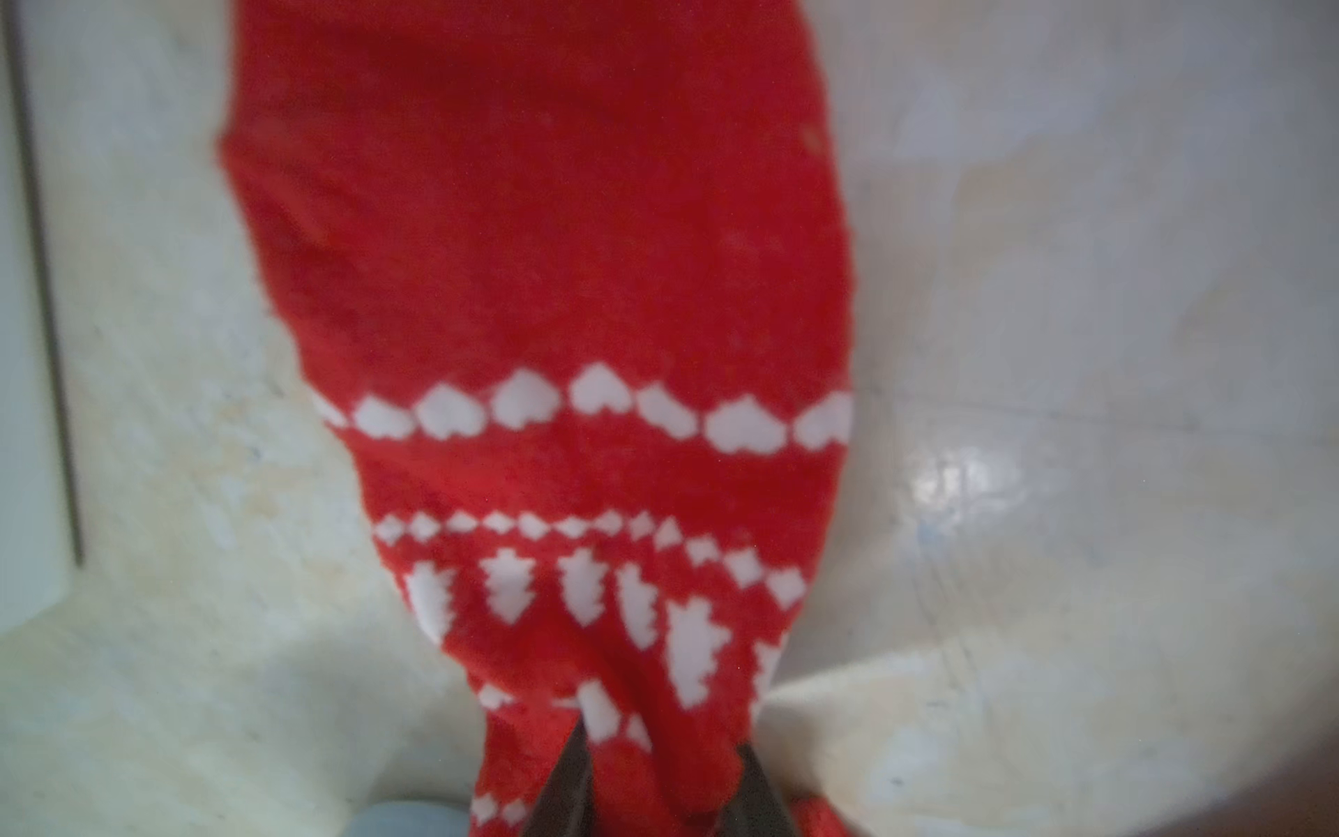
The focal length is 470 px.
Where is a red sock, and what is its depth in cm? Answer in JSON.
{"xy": [550, 254], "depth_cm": 6.4}
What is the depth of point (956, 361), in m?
0.060
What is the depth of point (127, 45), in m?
0.066
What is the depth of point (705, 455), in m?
0.069
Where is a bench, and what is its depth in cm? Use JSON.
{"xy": [1088, 290], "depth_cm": 5.4}
